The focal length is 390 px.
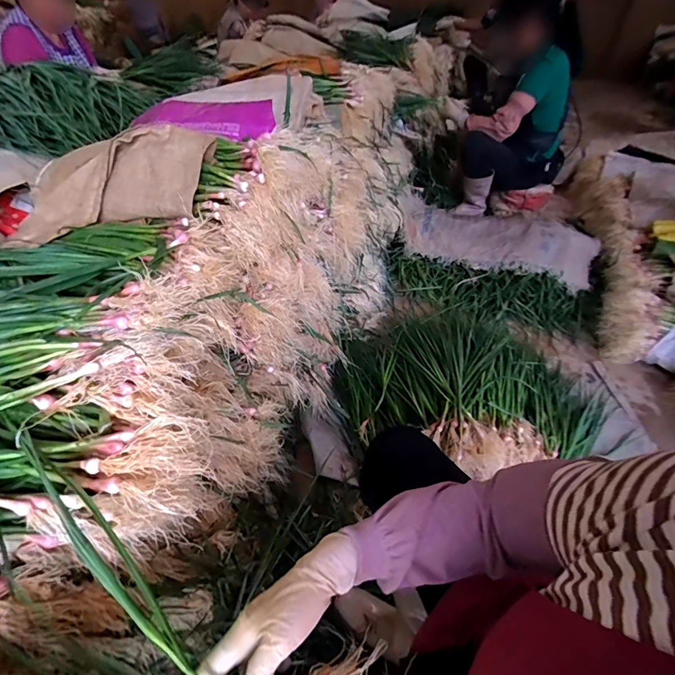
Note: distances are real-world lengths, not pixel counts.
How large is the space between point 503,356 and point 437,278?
57.3cm

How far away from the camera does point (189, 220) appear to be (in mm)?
664

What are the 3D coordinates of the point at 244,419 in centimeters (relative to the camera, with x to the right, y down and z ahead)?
(-16.4, 14.6, 69.5)

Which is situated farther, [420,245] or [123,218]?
[420,245]

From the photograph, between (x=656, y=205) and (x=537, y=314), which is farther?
(x=656, y=205)

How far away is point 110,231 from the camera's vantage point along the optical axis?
0.664 m

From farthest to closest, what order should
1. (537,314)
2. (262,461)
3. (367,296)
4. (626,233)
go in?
(626,233)
(537,314)
(367,296)
(262,461)

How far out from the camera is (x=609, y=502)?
0.825 feet

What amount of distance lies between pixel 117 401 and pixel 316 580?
0.320 m

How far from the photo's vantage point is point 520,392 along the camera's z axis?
3.295 feet

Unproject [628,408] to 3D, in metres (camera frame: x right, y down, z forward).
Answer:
(0.911, 0.222, 1.229)

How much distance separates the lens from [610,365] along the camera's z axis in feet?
4.480

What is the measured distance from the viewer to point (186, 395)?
555 millimetres

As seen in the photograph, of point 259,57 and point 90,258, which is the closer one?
point 90,258

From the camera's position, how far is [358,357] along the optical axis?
1.168 metres

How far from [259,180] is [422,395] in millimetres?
606

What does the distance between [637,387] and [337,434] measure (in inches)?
41.04

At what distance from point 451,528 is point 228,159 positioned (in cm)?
67.1

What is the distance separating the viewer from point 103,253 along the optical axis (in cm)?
63.6

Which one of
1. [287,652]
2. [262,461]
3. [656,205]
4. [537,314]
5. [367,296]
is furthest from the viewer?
[656,205]

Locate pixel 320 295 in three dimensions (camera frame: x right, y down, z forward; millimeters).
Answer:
(-35, -89, 822)

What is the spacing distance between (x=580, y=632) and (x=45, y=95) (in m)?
1.422

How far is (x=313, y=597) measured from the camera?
0.344 metres
